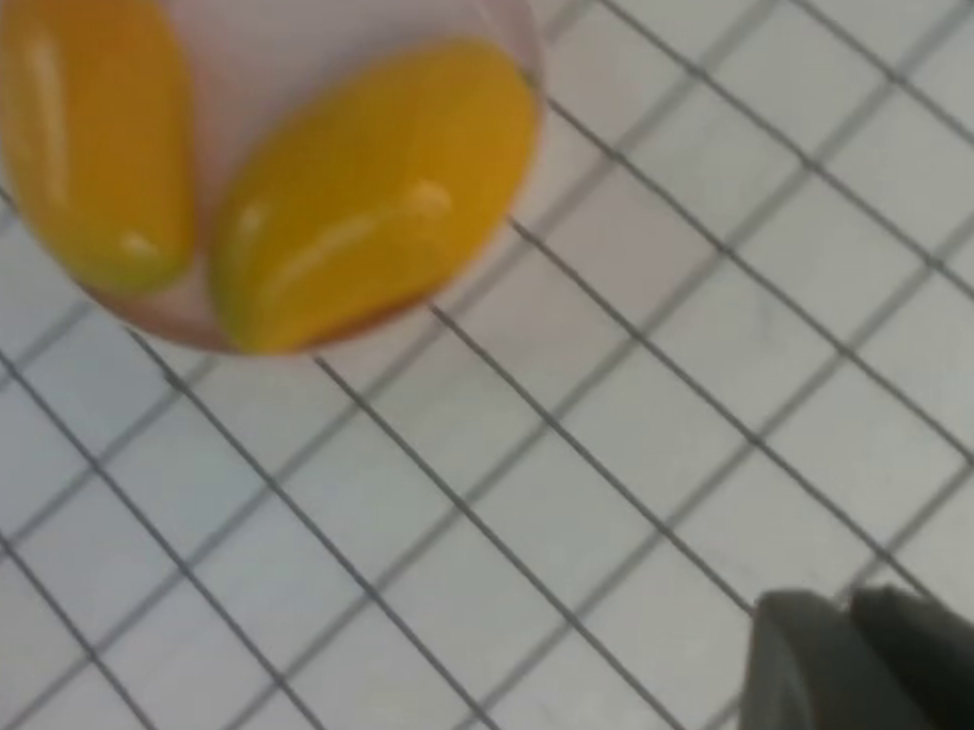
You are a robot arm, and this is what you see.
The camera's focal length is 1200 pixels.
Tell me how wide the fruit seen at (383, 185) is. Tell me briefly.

Looks like 70 mm.

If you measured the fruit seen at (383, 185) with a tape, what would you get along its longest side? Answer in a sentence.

It's 116 mm long.

